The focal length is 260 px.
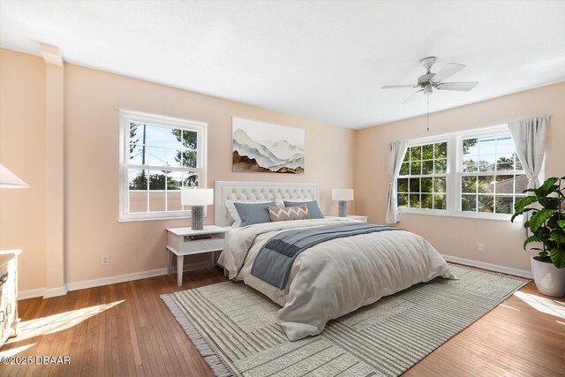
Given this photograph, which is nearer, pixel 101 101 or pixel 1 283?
pixel 1 283

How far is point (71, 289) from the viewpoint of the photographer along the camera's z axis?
2.97 metres

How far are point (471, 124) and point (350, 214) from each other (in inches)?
111

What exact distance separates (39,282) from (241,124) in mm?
3211

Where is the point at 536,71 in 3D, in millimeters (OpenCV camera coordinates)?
(2971, -1374, 3053)

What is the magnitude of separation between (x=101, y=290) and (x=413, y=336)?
3.25 meters

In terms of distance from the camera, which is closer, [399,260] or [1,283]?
[1,283]

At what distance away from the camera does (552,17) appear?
209 cm

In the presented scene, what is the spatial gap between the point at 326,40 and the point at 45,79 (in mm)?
3042

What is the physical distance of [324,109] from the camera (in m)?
4.61

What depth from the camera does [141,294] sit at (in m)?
2.87

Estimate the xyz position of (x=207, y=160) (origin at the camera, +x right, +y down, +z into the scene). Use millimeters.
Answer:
(-1135, -430, 3969)

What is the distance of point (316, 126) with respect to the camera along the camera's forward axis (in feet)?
17.6

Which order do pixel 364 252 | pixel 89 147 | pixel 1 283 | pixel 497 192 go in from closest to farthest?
pixel 1 283 < pixel 364 252 < pixel 89 147 < pixel 497 192

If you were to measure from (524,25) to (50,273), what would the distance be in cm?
512

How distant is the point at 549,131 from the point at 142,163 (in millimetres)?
5454

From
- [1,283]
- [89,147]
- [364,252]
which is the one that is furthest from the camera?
[89,147]

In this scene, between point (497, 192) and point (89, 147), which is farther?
point (497, 192)

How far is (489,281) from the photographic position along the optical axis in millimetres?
3357

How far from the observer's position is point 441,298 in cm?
276

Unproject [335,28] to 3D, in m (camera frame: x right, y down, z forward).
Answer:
(0.47, -1.40, 2.28)

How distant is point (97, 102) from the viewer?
3.14m

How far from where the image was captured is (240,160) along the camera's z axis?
4.30 m
